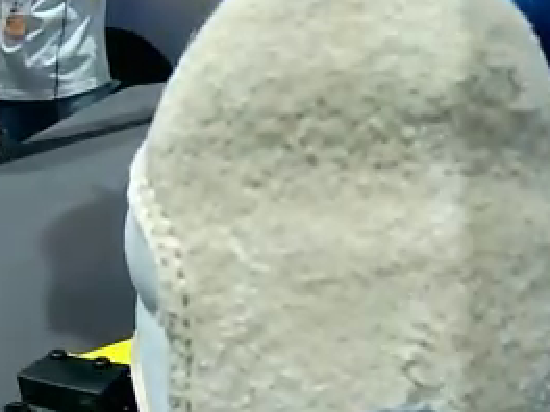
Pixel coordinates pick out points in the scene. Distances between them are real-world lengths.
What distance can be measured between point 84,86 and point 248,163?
1.250 meters

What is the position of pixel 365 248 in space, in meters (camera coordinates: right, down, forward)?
(0.010, 0.005, 0.049)

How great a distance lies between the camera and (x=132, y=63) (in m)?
2.462

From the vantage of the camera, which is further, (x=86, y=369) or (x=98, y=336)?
(x=98, y=336)

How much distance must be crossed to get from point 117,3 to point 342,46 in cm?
273.0

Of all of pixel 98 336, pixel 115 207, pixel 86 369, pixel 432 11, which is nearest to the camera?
pixel 432 11

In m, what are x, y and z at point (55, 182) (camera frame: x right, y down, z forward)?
(-0.199, -0.018, 0.363)

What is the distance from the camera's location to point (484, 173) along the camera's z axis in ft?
0.160

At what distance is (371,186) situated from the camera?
1.95 inches

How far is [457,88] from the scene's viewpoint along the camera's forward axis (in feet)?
0.152

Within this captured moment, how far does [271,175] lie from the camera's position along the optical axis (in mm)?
52

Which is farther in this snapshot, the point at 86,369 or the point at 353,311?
the point at 86,369

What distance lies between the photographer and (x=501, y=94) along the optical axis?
4.7 centimetres

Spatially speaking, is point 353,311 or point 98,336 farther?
point 98,336

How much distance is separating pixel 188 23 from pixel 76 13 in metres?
1.421

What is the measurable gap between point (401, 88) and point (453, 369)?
1.35 inches

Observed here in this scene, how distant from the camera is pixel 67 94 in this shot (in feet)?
3.659

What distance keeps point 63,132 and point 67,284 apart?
1.342 ft

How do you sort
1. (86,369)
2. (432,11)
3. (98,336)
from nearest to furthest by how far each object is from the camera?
(432,11) → (86,369) → (98,336)

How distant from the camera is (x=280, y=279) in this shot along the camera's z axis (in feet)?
0.169

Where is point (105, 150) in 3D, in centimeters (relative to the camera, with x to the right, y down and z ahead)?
(-18.3, -5.6, 44.7)

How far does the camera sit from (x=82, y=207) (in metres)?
0.307

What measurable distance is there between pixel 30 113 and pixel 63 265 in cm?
109.7
